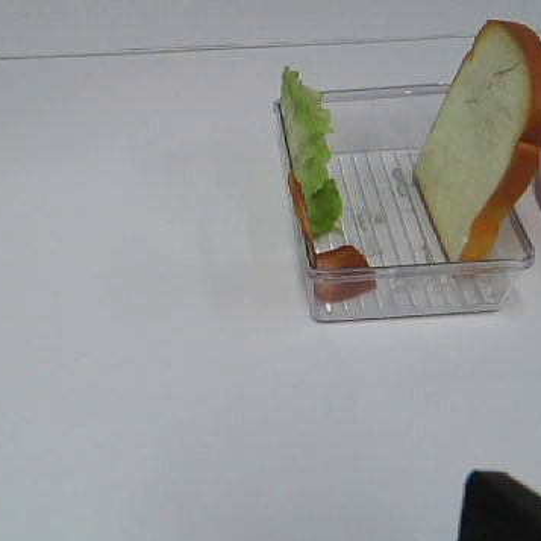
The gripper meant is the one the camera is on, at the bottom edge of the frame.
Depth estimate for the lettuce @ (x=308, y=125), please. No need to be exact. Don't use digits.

Forty-eight centimetres.

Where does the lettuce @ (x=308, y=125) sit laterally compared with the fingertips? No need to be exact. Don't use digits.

Right: six centimetres.

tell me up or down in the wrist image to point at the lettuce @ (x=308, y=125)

Up.

